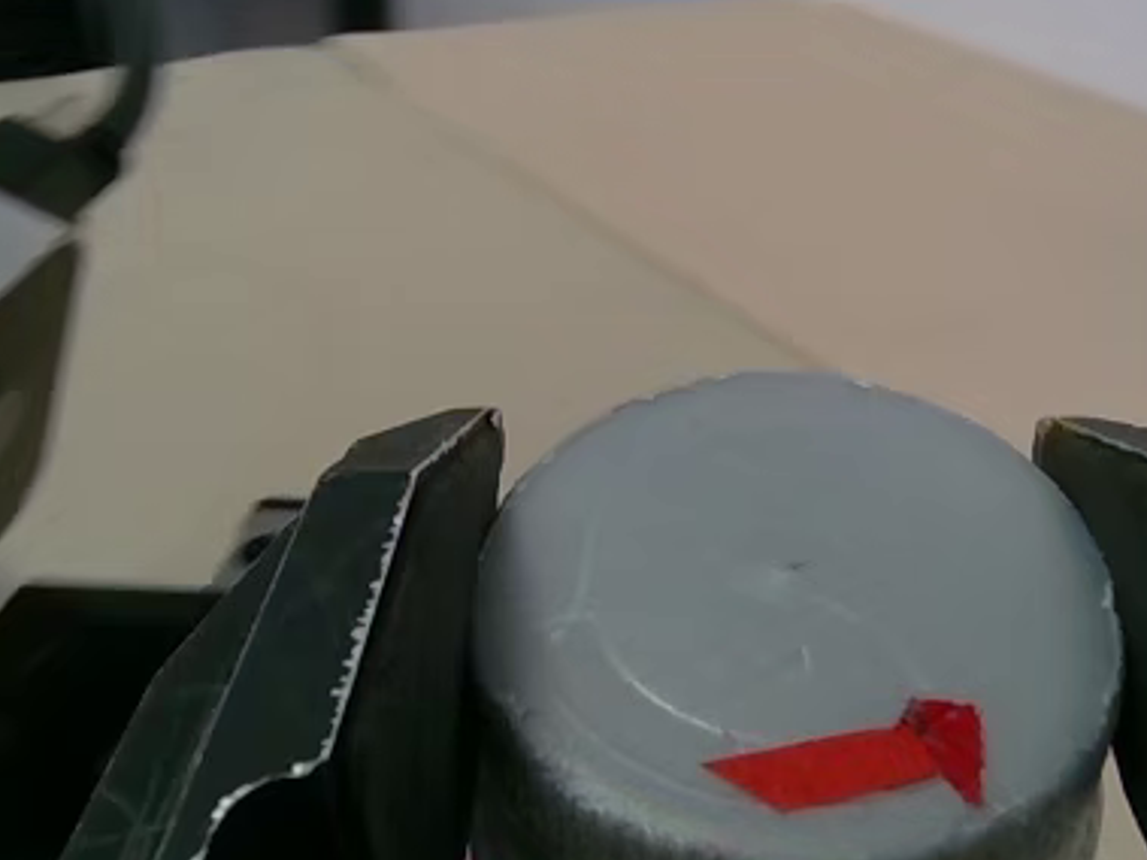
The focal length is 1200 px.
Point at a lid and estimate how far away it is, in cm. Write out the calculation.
Position in the image: (794, 628)
Edge pixels: (478, 609), (1110, 749)
Apparent span = √((1110 − 478)² + (749 − 609)²) = 647 px
True span ≈ 4.2 cm
Depth = focal length × true span ÷ apparent span = 1200 × 4.2 ÷ 647 = 7.8 cm
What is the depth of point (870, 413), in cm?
9.6
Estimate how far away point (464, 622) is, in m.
0.08
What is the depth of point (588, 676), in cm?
7.6
